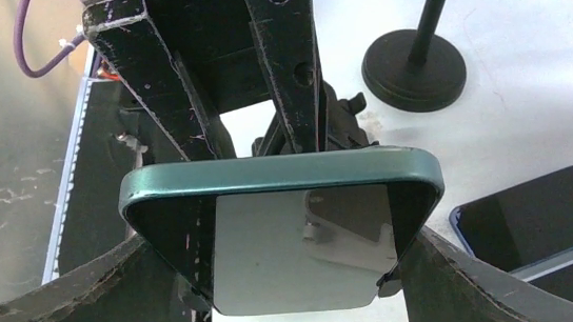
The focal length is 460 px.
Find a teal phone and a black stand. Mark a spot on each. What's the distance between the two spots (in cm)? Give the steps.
Teal phone: at (281, 230), depth ~ 10.9 cm
Black stand: at (415, 67), depth ~ 48.7 cm
Offset in the image plane ~ 18.7 cm
Depth offset = 48.7 - 10.9 = 37.8 cm
Distance = sqrt(offset in the image plane**2 + depth offset**2) = sqrt(18.7**2 + 37.8**2) = 42.2 cm
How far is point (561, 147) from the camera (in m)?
0.452
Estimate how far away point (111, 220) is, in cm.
40.8
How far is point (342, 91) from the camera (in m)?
0.492
